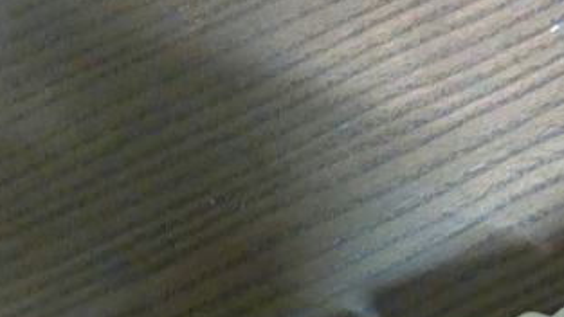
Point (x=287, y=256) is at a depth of 5 in.
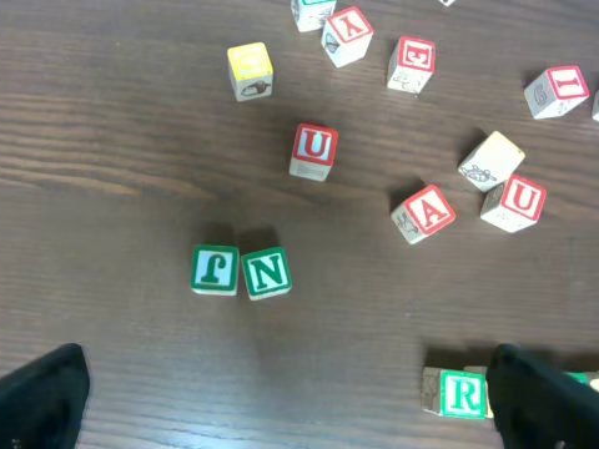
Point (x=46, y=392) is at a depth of 3 in.
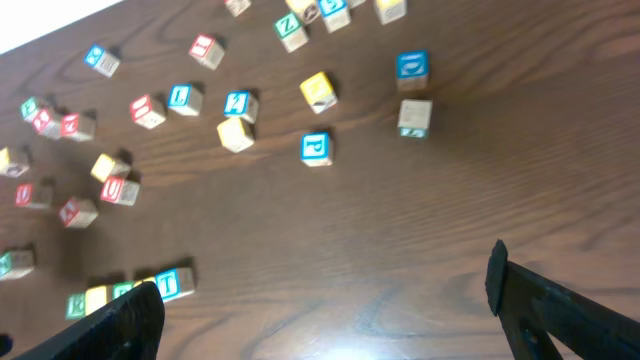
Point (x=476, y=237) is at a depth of 13 in.
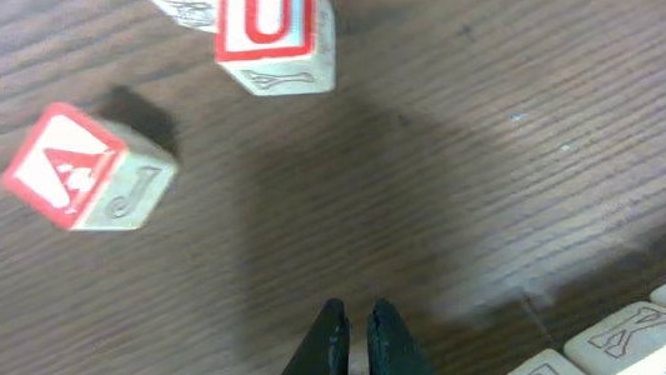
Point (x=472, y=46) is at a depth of 5 in.
